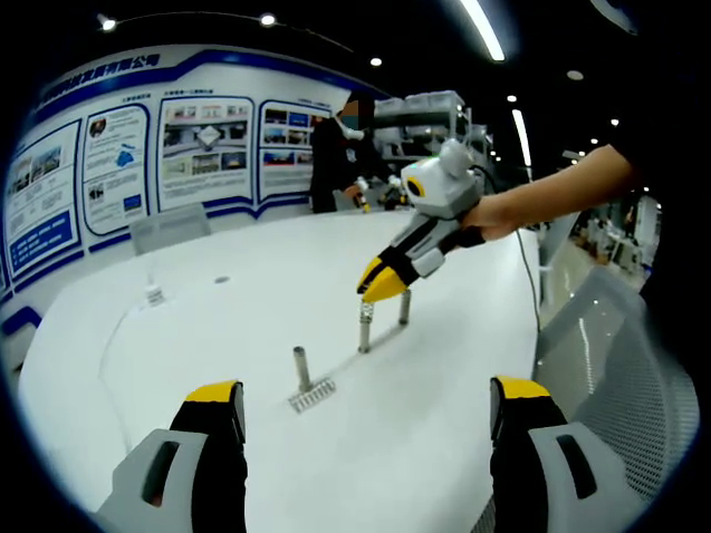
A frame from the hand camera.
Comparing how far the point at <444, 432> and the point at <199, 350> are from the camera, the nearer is the point at <444, 432>.
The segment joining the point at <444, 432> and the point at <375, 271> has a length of 0.196 m.
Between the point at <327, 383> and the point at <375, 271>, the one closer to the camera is the point at <327, 383>.
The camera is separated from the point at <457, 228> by 0.229 m.
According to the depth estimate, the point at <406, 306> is 0.348 m from the camera.
